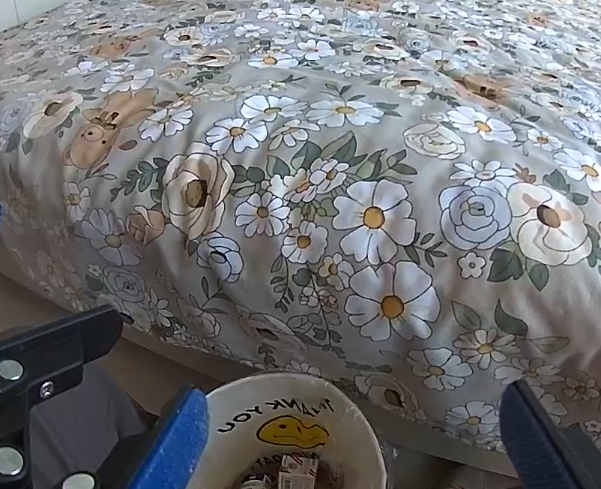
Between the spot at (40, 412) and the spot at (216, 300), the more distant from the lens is the spot at (216, 300).
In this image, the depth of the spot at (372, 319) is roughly 39.8 cm.
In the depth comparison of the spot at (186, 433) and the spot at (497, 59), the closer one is the spot at (186, 433).
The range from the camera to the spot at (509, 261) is 34.9 cm.
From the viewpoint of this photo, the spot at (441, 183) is 39.6 cm away.
